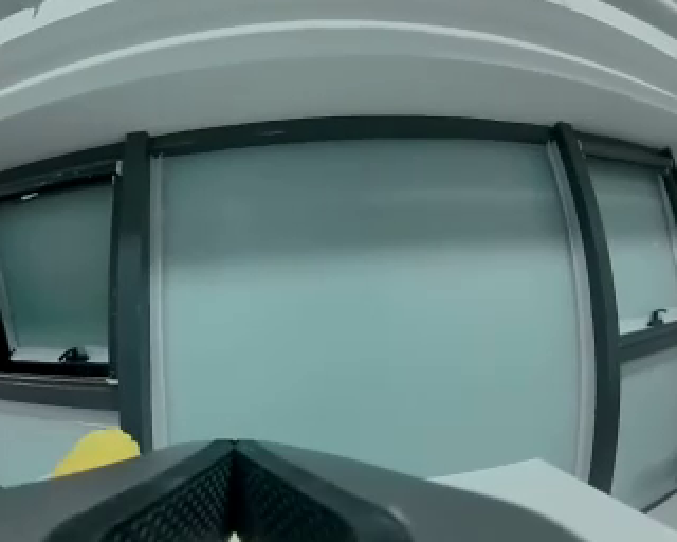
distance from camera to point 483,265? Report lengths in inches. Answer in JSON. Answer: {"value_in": 42.0}
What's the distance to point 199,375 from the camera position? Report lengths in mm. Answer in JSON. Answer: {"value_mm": 828}
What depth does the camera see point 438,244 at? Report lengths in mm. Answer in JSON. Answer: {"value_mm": 1046}
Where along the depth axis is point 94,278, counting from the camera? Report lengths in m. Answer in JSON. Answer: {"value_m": 0.850}
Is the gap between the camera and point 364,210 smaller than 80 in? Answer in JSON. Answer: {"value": true}
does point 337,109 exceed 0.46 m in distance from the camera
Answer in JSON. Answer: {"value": true}
